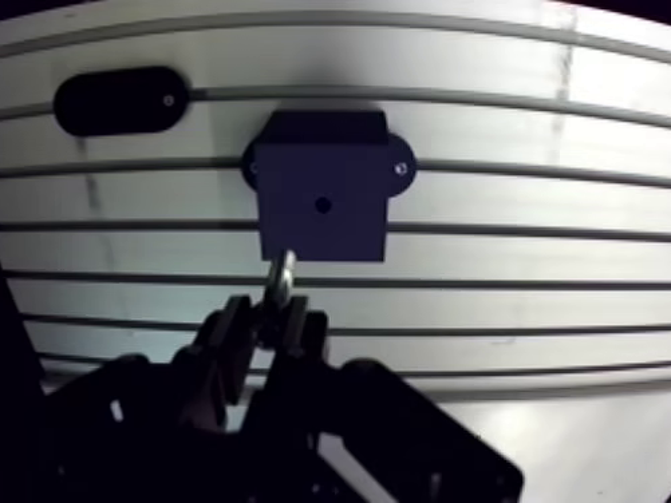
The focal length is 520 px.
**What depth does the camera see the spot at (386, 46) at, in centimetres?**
30.8 cm

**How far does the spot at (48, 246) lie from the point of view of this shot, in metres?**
0.395 m

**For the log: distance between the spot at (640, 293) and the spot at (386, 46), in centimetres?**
30.8 cm

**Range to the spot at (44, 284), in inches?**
16.3 in

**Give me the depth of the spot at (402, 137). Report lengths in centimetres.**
33.9 cm

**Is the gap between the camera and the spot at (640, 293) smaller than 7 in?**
no

